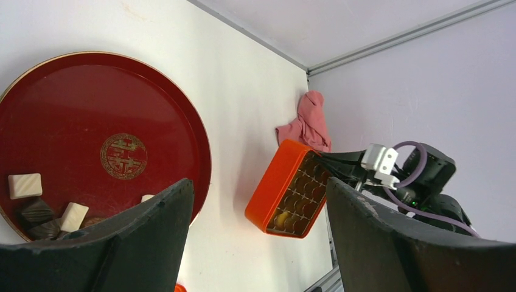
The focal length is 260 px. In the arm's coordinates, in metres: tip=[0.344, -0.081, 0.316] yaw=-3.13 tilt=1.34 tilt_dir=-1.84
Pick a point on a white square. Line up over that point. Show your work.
White square: at (25, 188)
Spot straight below the gripper: (79, 210)
Offset right in the image ≈ -0.056 m
Offset up in the image ≈ 0.021 m
Image right, in the arm's axes = (cos(yaw), sin(yaw)) = (cos(-3.13), sin(-3.13)) = (-1.000, -0.012)
Image up, in the arm's axes = (-sin(yaw), cos(yaw)) = (0.012, -1.000)
Move = offset right × image right + offset up × image up = -0.056 × (-1.000, -0.012) + 0.021 × (0.012, -1.000) = (0.056, -0.020) m
Target = tip + move = (0.344, -0.081) + (0.056, -0.020) = (0.400, -0.101) m
Length of the move = √(0.056² + (-0.020)²) = 0.059 m
Lined up before moving (within 0.02 m)? 0.059 ≥ 0.02, so no
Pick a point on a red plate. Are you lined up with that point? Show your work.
Red plate: at (103, 128)
Spot straight below the gripper: (79, 210)
Offset right in the image ≈ 0.011 m
Offset up in the image ≈ 0.117 m
Image right, in the arm's axes = (cos(yaw), sin(yaw)) = (cos(-3.13), sin(-3.13)) = (-1.000, -0.012)
Image up, in the arm's axes = (-sin(yaw), cos(yaw)) = (0.012, -1.000)
Move = offset right × image right + offset up × image up = 0.011 × (-1.000, -0.012) + 0.117 × (0.012, -1.000) = (-0.010, -0.117) m
Target = tip + move = (0.344, -0.081) + (-0.010, -0.117) = (0.334, -0.198) m
Length of the move = √((-0.010)² + (-0.117)²) = 0.117 m
Lined up (within 0.02 m)? 0.117 ≥ 0.02, so no
